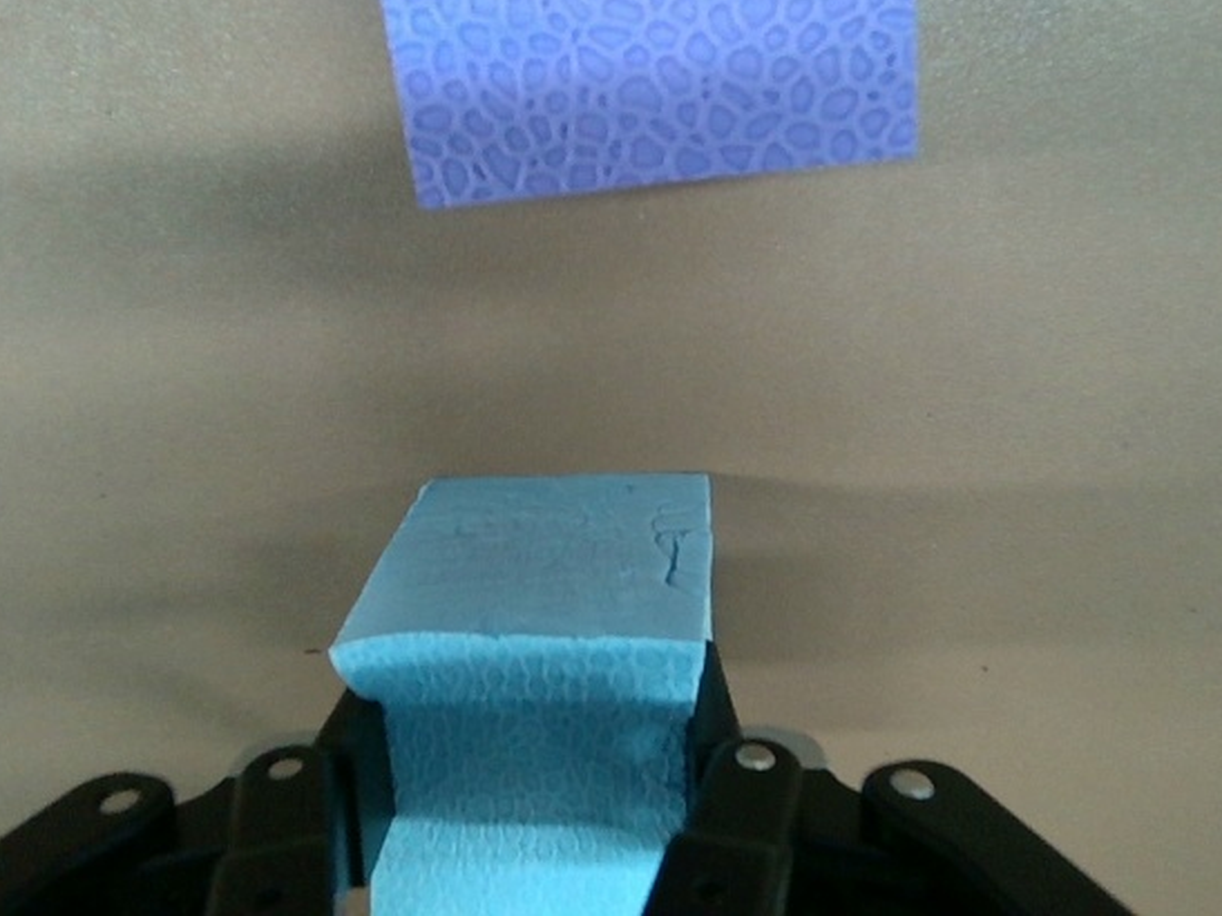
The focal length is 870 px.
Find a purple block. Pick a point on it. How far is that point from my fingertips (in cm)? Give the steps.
Where the fingertips would meet: pixel (545, 698), depth ≈ 16.4 cm
Purple block: pixel (642, 12), depth ≈ 9.2 cm
Forward = object depth − fingertip depth = 9.2 − 16.4 = -7.2 cm
Right of the fingertips ≈ 1.5 cm
Down from the fingertips ≈ -9.9 cm
Straight-line distance = √(forward² + right² + down²) = √((-7.2)² + 1.5² + (-9.9)²) = 12.3 cm
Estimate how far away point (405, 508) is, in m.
0.183
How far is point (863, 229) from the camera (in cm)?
15.4
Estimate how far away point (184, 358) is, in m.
0.176
